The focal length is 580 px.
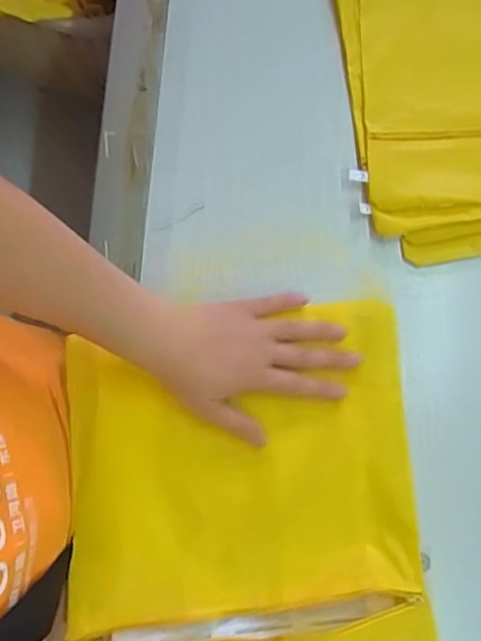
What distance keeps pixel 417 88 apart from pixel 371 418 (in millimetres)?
294

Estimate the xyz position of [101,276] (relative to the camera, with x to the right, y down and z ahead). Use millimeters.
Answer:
(-94, -31, 394)

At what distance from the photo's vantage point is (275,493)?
45.0 cm

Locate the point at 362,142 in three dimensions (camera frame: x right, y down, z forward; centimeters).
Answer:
(10.8, -15.9, 50.5)

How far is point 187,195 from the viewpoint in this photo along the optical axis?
0.504 metres

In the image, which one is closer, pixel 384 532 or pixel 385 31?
pixel 384 532

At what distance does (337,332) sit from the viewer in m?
0.469

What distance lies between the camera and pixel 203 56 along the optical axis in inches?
20.83

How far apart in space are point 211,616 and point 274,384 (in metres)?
0.176

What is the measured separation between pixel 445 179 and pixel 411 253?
0.074 m

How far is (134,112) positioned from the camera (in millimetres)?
518

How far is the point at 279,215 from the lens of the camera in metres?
0.501

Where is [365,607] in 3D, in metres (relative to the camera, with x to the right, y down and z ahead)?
(0.093, 0.210, 0.433)

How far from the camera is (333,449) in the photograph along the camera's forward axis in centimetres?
45.1

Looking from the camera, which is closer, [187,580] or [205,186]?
[187,580]

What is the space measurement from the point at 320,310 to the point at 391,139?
170 millimetres

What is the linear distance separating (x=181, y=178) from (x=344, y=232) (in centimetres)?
15.1

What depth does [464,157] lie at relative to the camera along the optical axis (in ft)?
1.644

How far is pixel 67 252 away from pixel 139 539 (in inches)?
8.76

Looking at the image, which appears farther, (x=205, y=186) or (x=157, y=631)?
(x=205, y=186)

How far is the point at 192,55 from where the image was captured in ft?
1.742
